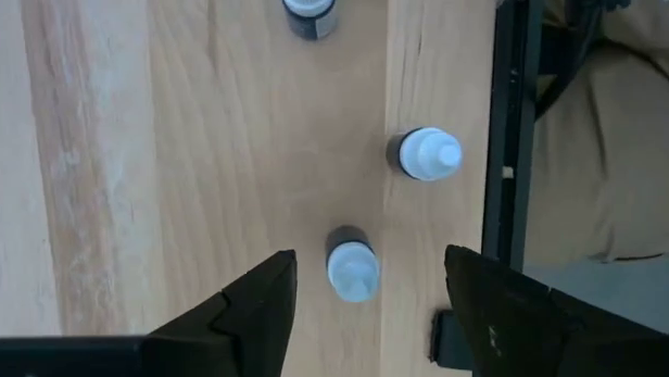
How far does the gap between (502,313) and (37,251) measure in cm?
17.7

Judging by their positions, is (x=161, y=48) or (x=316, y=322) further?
(x=316, y=322)

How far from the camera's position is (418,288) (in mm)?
158

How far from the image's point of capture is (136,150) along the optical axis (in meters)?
0.144

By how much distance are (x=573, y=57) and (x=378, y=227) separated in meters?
0.098

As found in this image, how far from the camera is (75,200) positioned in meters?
0.145

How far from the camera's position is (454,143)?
0.103 metres

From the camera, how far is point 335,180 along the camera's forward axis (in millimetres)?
149

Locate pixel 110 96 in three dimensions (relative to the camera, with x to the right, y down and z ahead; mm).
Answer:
(-89, -37, 140)

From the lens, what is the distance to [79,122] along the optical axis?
14.1cm

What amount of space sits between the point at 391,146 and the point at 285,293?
8.2cm

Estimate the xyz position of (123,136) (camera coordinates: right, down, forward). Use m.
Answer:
(-0.085, -0.021, 0.142)

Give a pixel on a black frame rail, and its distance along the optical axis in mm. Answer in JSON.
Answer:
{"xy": [512, 159], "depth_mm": 155}

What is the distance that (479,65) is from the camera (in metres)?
0.145

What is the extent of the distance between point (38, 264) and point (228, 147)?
0.096 metres

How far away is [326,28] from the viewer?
134mm
